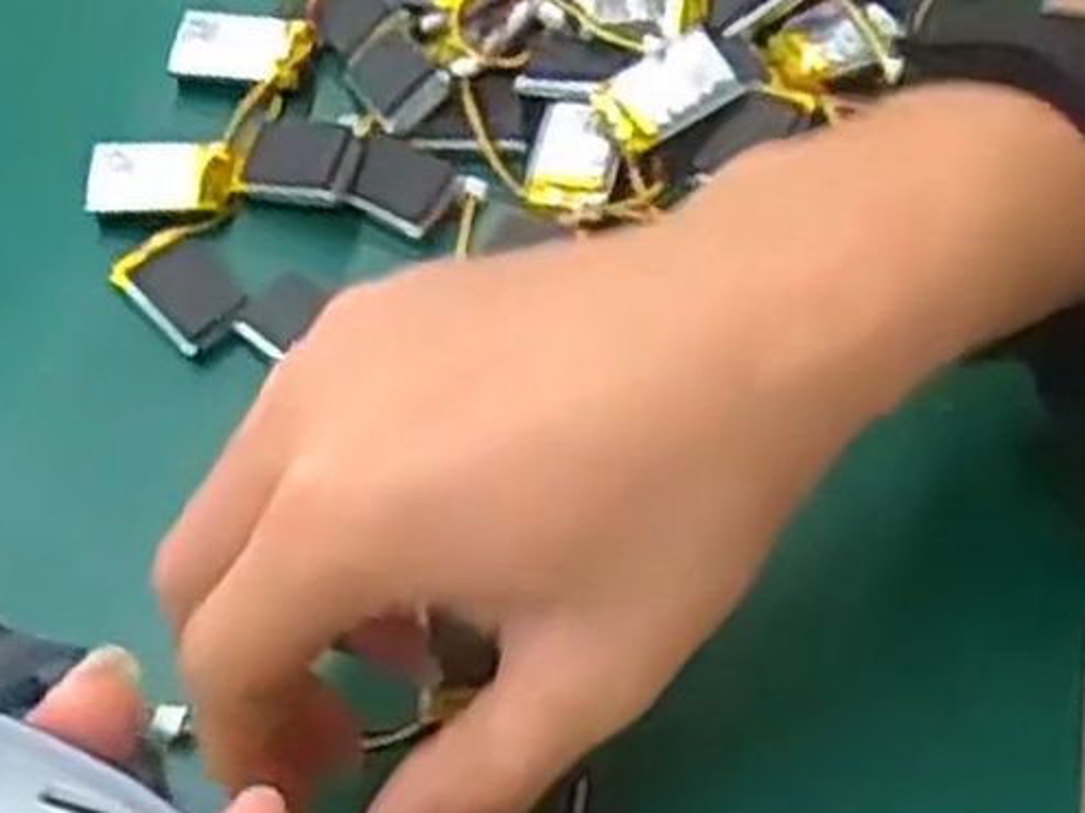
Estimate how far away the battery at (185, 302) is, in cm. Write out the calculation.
Endpoints: (141, 240), (231, 340)
True size ~ 3.1 cm
Apparent size = sqrt((231 - 141)**2 + (340 - 240)**2) = 135 px
Focal length ~ 1680 px
Distance from the camera = focal length * true size / apparent size = 1680 * 3.1 / 135 = 38.6 cm
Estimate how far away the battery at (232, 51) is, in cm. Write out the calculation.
Endpoints: (170, 46), (309, 58)
True size ~ 3.5 cm
Apparent size = sqrt((309 - 170)**2 + (58 - 46)**2) = 140 px
Distance from the camera = focal length * true size / apparent size = 1680 * 3.5 / 140 = 42.0 cm
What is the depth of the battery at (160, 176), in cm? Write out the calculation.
Endpoints: (86, 182), (236, 180)
True size ~ 3.6 cm
Apparent size = sqrt((236 - 86)**2 + (182 - 180)**2) = 150 px
Distance from the camera = focal length * true size / apparent size = 1680 * 3.6 / 150 = 40.3 cm
